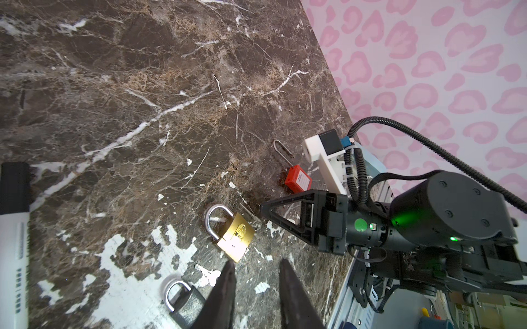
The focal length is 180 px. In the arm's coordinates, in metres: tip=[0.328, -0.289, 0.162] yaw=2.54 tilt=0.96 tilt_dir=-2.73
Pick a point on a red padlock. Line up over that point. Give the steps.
Red padlock: pixel (298, 180)
Spot straight below the gripper: (173, 246)
Error right in the picture ≈ 0.195 m
Error up in the picture ≈ 0.093 m
Picture right, in the arm's axes = (cos(yaw), sin(yaw)) = (cos(2.54), sin(2.54)) = (-0.824, 0.566)
Picture up, in the arm's axes = (-sin(yaw), cos(yaw)) = (-0.566, -0.824)
Move = error right · picture right + error up · picture up = 0.195 · (-0.824, 0.566) + 0.093 · (-0.566, -0.824) = (-0.213, 0.034) m
Goal = tip + move = (0.328, -0.289) + (-0.213, 0.034) = (0.115, -0.255) m
Distance to move = √((-0.213)² + 0.034²) = 0.216 m
Already lined up (within 0.02 m)? 0.216 ≥ 0.02, so no
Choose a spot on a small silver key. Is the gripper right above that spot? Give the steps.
Small silver key: pixel (209, 277)
Spot straight below the gripper: (173, 246)
Error right in the picture ≈ 0.047 m
Error up in the picture ≈ -0.036 m
Picture right, in the arm's axes = (cos(yaw), sin(yaw)) = (cos(2.54), sin(2.54)) = (-0.824, 0.566)
Picture up, in the arm's axes = (-sin(yaw), cos(yaw)) = (-0.566, -0.824)
Move = error right · picture right + error up · picture up = 0.047 · (-0.824, 0.566) + (-0.036) · (-0.566, -0.824) = (-0.018, 0.056) m
Goal = tip + move = (0.328, -0.289) + (-0.018, 0.056) = (0.310, -0.233) m
Distance to move = √((-0.018)² + 0.056²) = 0.059 m
Lined up (within 0.02 m)? 0.059 ≥ 0.02, so no
